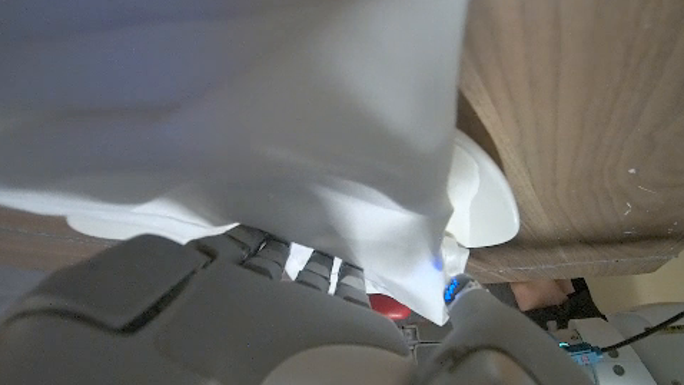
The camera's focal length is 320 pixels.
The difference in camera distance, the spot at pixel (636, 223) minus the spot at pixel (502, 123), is 0.148 m.
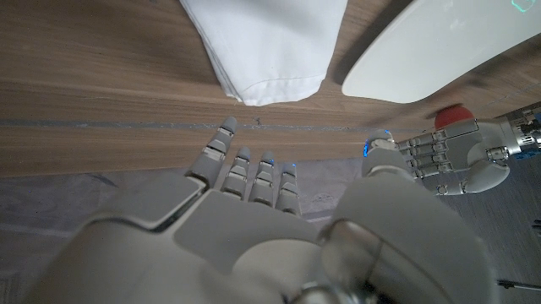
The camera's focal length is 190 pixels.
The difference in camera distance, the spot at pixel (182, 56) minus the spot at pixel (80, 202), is -0.233 m.
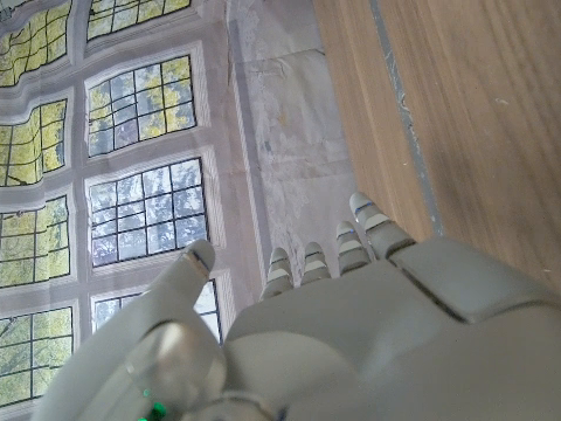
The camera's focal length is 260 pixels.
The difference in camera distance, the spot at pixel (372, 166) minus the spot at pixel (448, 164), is 0.188 m.
